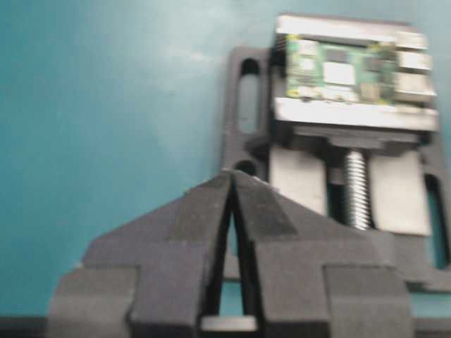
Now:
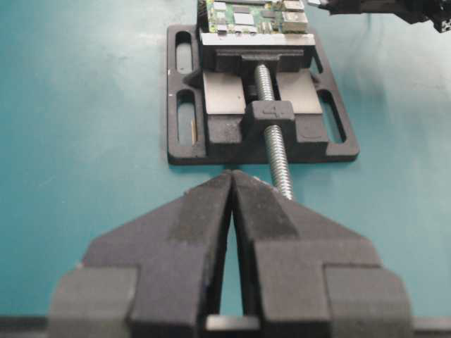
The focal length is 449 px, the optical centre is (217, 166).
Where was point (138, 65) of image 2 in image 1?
[188, 108]
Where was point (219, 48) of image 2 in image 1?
[299, 126]
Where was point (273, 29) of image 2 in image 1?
[377, 96]
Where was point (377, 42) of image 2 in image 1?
out of view
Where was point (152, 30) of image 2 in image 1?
[211, 49]
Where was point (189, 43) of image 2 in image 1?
[258, 76]
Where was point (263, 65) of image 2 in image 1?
[355, 155]
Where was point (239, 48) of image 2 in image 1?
[326, 127]
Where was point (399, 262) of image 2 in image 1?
out of view
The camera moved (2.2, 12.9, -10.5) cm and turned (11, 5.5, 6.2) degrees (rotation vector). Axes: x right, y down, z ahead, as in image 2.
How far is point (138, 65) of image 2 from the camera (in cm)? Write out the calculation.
Match in image 1: (188, 108)
Lens distortion: small
Without the rotation = (188, 108) rotated by (-11, -5.5, -6.2) degrees = (143, 200)
Shift in y = 200 - 65 = 135 px
Pixels from centre = 200 - 166 = 34 px
Depth = (focal length * move down - pixels from centre * move ahead) / shift = (449 * 12.9 - 34 * (-10.5)) / 135 = (5792.1 - (-357)) / 135 = 6149.1 / 135 = 45.5 cm
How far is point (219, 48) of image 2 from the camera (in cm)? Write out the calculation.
Match in image 1: (299, 126)
Lens distortion: small
Without the rotation = (299, 126) rotated by (-11, -5.5, -6.2) degrees = (255, 206)
Shift in y = 206 - 48 = 158 px
Pixels from centre = 206 - 166 = 40 px
Depth = (focal length * move down - pixels from centre * move ahead) / shift = (449 * 12.9 - 40 * (-10.5)) / 158 = (5792.1 - (-420)) / 158 = 6212.1 / 158 = 39.3 cm
